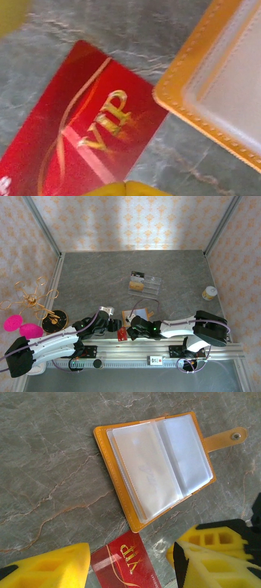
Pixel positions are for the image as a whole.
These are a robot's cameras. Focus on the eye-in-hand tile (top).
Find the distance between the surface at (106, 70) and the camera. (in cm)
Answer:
12.5 centimeters
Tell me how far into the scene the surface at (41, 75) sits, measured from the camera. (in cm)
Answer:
13.7 centimeters
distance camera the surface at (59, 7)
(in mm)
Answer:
139 millimeters
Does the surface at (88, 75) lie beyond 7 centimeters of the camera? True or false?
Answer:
true
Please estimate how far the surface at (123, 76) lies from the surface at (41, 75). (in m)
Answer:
0.042 meters
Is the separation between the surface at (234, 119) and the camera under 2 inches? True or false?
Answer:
false
